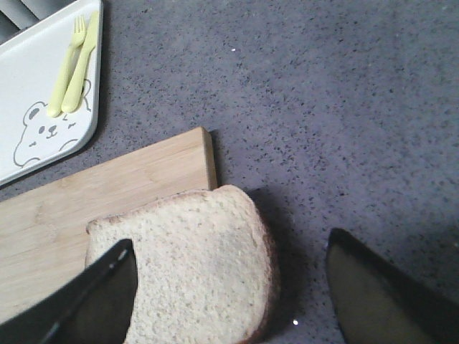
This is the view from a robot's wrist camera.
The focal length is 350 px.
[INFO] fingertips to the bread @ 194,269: 0.112 m
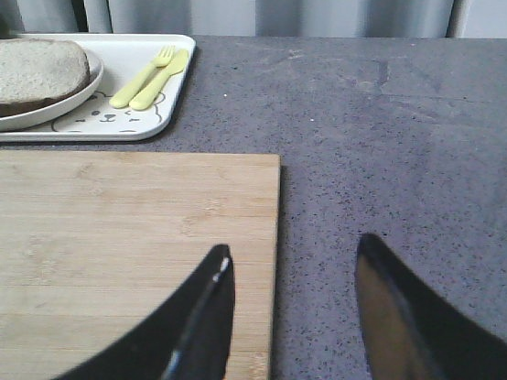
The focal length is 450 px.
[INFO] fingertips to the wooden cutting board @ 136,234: 0.258 m
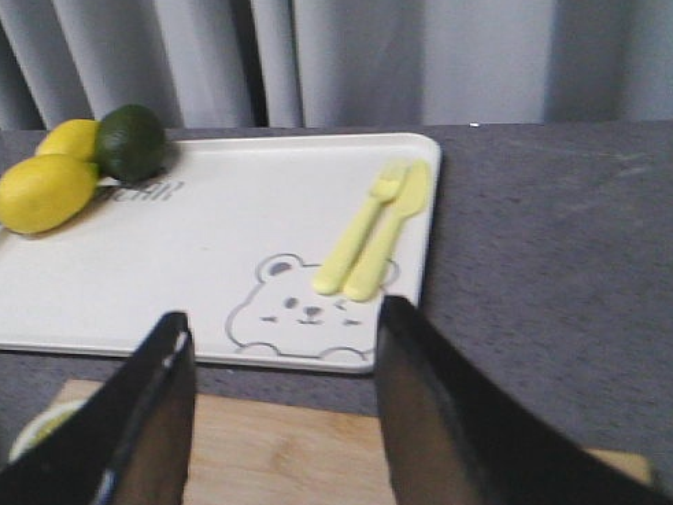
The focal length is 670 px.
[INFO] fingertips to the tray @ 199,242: 0.433 m
